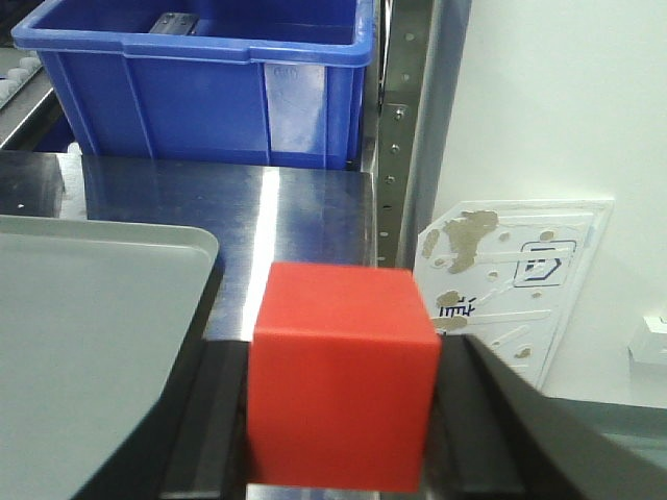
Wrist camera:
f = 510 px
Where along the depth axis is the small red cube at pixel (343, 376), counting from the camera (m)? It's 0.091 metres away.
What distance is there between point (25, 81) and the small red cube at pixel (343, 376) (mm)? It's about 784 millimetres.
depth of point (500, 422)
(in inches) Somewhere near 3.4 inches.
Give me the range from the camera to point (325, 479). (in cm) 9.8 centimetres from the camera.
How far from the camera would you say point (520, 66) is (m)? It's 0.720 metres away.
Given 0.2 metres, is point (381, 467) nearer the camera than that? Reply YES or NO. YES
